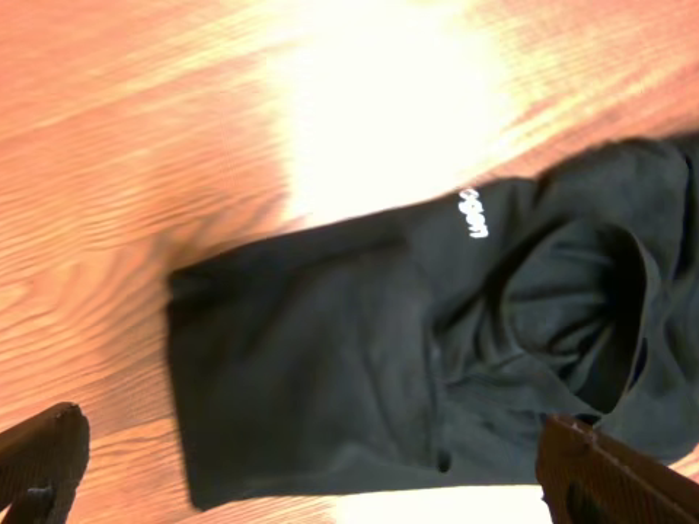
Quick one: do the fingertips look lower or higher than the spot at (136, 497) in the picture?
higher
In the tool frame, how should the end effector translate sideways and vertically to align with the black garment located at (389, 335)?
right: 1.7 inches; down: 3.5 inches
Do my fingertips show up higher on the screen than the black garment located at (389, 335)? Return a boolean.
false
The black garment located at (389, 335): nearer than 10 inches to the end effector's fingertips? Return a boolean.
true
